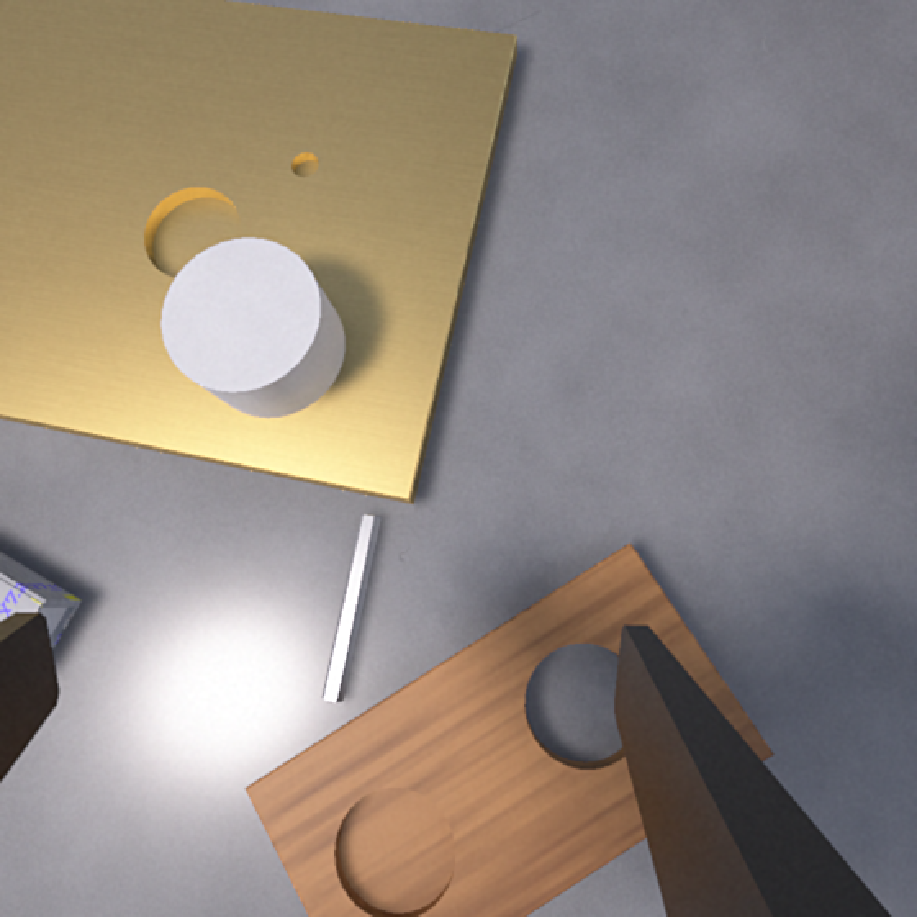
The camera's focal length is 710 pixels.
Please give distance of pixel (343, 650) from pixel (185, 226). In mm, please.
136 mm
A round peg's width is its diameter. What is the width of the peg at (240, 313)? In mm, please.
41 mm
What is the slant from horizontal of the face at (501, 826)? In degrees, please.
0°
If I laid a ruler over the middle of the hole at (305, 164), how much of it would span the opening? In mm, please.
8 mm
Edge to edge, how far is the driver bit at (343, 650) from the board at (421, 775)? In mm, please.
5 mm
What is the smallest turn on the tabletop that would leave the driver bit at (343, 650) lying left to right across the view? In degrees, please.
79°
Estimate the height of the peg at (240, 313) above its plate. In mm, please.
25 mm
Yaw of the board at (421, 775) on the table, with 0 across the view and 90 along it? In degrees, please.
32°
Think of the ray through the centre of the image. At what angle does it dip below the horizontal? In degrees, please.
77°
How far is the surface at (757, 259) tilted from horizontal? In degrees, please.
0°
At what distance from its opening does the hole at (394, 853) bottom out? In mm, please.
5 mm
